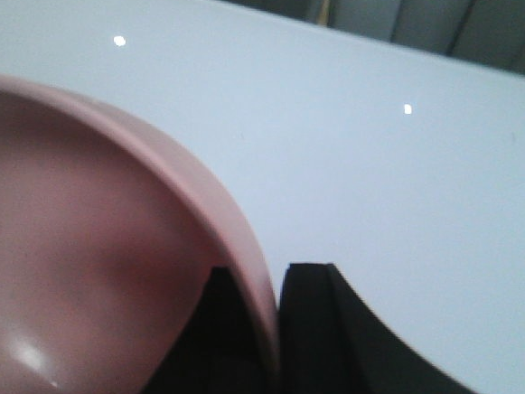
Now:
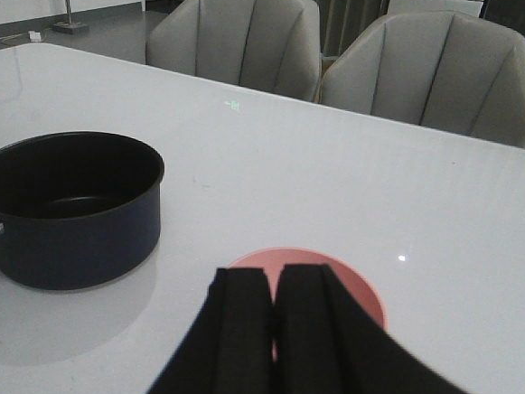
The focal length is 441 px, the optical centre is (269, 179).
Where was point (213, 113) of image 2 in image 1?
[182, 71]
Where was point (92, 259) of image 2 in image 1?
out of view
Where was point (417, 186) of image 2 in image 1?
[464, 206]
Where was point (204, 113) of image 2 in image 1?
[169, 72]
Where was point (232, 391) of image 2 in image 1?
on the gripper
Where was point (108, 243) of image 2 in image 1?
out of view
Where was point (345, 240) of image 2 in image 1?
hidden
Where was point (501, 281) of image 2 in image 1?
out of view
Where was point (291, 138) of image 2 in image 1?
[289, 117]
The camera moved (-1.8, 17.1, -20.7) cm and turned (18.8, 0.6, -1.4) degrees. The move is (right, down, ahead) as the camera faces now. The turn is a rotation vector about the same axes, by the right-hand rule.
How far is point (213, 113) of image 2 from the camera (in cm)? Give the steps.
In image 1: (182, 71)
Lens distortion: small
With the camera's turn undone = (182, 71) rotated by (-18.8, -0.6, 1.4) degrees = (180, 216)
Parallax in y = 216 - 113 = 103 px
Pixels from centre = 216 - 179 = 37 px
Depth = (focal length * move down - pixels from centre * move ahead) / parallax = (441 * 17.1 - 37 * (-20.7)) / 103 = (7541.1 - (-765.9)) / 103 = 8307 / 103 = 80.7 cm
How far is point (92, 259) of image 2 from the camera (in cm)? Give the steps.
In image 1: out of view, so can't triangulate
Depth ≈ 39.4 cm
